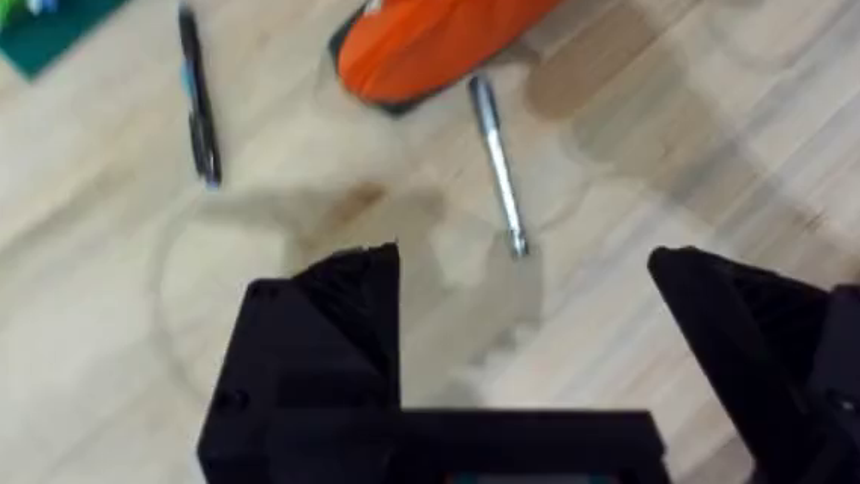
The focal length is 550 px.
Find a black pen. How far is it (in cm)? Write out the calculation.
Location: (201, 114)
Endpoints: (181, 5), (212, 188)
Apparent span = sqrt((212 - 181)**2 + (188 - 5)**2) = 186 px
Physical span ~ 13.4 cm
Distance = focal length * physical span / apparent span = 550 * 13.4 / 186 = 39.6 cm
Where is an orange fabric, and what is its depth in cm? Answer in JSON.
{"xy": [440, 27], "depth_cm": 33.9}
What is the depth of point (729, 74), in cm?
45.2
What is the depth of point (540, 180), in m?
0.424
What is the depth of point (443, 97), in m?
0.418
